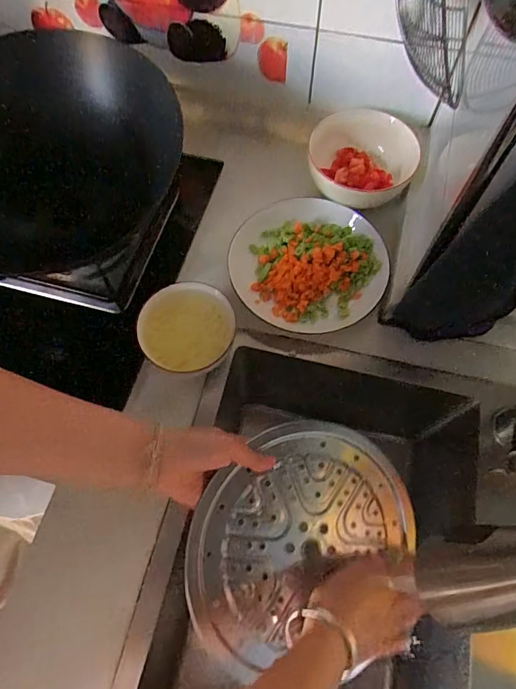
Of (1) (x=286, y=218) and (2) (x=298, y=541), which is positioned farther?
(1) (x=286, y=218)

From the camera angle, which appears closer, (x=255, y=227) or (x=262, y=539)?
(x=262, y=539)

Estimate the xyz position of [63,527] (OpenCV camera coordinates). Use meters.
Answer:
(-0.211, 0.199, 0.470)

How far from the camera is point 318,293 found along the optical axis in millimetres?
572

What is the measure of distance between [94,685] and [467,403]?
0.51 m

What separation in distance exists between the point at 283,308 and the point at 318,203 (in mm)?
169

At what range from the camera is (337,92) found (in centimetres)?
71.9

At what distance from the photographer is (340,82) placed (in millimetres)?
700

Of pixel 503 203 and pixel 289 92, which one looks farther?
pixel 289 92

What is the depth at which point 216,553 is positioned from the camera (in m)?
0.40

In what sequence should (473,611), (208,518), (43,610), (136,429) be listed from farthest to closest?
(43,610), (208,518), (136,429), (473,611)

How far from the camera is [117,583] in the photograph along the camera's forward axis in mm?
455

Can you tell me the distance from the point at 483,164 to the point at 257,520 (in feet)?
1.22

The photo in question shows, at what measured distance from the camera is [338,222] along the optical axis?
62.4cm

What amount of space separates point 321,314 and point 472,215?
0.22m

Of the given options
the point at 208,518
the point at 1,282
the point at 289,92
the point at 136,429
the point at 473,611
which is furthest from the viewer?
the point at 289,92

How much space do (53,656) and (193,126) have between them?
0.78 metres

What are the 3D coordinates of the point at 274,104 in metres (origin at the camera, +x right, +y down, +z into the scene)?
(0.028, -0.393, 0.708)

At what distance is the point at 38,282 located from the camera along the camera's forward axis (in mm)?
567

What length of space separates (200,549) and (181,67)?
70.6 centimetres

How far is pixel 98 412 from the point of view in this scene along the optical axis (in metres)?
0.36

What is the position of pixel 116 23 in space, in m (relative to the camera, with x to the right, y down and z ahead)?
(-0.206, -0.469, 0.632)

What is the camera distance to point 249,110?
718mm
